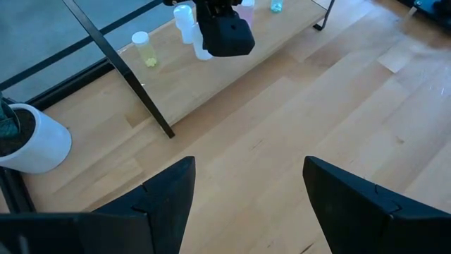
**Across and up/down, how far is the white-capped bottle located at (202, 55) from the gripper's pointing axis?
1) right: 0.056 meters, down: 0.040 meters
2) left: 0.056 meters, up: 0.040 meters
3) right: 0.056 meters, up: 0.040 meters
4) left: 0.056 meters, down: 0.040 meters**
2

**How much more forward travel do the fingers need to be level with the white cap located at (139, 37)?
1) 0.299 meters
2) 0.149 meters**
1

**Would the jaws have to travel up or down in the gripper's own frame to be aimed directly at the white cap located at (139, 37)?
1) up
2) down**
1

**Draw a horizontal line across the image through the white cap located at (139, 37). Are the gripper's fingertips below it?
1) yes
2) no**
1

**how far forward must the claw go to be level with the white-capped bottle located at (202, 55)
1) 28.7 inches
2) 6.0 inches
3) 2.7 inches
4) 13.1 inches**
4

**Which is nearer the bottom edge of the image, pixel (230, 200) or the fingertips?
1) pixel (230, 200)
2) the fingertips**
1

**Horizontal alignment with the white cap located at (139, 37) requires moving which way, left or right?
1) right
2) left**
2

